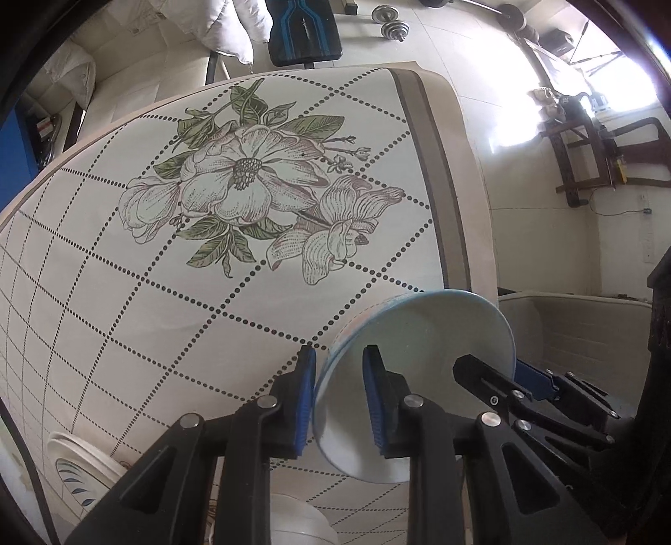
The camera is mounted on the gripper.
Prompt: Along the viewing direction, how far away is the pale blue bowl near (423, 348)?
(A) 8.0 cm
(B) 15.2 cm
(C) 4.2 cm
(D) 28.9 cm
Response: (B)

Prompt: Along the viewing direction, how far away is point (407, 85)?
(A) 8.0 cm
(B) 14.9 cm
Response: (B)

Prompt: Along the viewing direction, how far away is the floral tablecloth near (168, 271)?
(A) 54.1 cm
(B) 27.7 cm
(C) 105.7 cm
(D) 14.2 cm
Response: (D)

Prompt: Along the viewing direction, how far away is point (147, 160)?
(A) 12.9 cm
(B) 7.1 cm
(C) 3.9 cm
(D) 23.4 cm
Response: (A)

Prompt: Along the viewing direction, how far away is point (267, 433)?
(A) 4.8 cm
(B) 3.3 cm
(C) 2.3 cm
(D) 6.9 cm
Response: (D)

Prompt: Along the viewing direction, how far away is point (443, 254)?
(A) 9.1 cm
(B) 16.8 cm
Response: (B)

